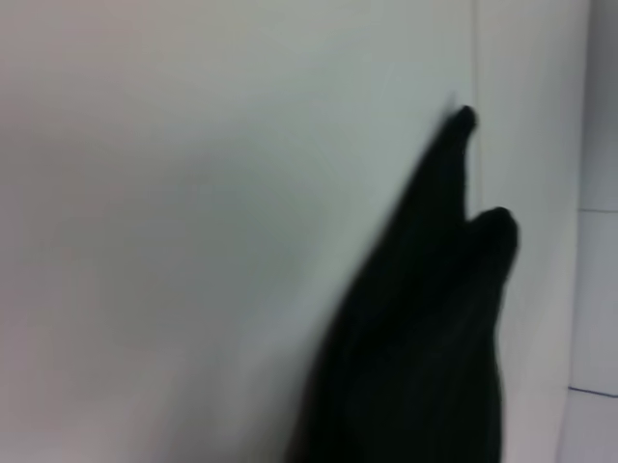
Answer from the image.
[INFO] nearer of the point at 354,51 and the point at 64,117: The point at 64,117.
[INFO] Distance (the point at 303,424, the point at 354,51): 4.6 inches.
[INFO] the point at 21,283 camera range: 3.6 inches.
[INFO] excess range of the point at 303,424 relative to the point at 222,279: 1.7 inches.
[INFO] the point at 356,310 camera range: 7.9 inches.
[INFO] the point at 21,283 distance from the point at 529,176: 18.7 inches.
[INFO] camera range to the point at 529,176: 19.7 inches.
